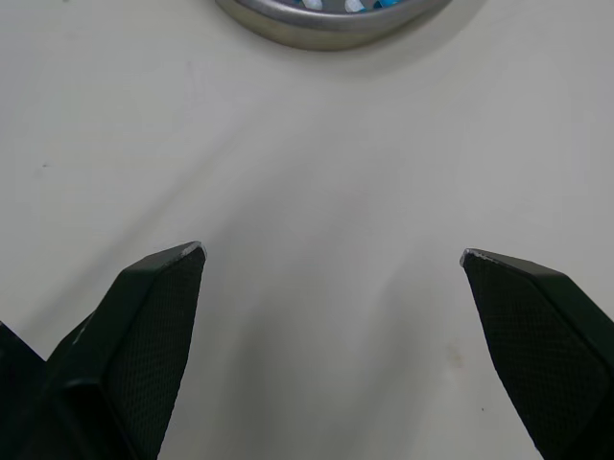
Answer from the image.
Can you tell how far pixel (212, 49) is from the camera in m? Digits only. 0.158
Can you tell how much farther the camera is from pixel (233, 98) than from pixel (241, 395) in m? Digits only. 0.033
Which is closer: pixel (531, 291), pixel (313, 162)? pixel (531, 291)
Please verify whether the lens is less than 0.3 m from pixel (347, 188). yep
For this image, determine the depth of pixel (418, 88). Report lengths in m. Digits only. 0.165
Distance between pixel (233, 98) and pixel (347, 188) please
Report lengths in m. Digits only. 0.060
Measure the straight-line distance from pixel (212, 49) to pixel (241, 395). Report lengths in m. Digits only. 0.137
